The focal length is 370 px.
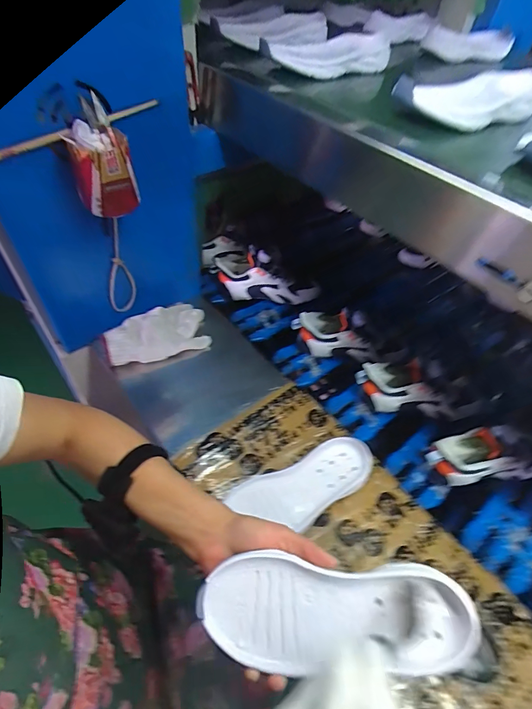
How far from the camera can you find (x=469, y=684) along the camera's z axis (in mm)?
402

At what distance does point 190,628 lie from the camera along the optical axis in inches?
20.20

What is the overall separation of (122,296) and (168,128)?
277 millimetres

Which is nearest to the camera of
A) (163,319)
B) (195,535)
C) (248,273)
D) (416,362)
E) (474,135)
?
(195,535)

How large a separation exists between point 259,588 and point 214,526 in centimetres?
7.1

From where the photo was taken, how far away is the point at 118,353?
0.64 metres

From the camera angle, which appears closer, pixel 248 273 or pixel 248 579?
pixel 248 579

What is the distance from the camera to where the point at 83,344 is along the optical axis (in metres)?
0.68

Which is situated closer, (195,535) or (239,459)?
(195,535)

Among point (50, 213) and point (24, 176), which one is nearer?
point (24, 176)

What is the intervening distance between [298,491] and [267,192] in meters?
0.60

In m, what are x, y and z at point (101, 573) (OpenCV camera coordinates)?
(-0.208, 0.276, 0.473)

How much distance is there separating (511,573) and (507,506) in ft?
0.30

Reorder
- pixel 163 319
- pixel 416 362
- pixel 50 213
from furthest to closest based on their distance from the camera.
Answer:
pixel 163 319, pixel 416 362, pixel 50 213

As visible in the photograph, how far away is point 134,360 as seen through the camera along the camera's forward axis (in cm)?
64.5

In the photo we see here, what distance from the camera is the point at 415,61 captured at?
648 mm

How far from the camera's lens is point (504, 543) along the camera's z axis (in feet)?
1.73

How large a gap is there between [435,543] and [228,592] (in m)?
0.30

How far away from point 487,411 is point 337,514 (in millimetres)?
345

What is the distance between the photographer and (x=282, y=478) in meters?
0.52

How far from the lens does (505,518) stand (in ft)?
1.82

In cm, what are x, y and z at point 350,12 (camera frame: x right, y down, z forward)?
(17.1, -69.2, 75.7)

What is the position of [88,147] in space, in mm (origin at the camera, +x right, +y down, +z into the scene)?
(-210, -246, 444)
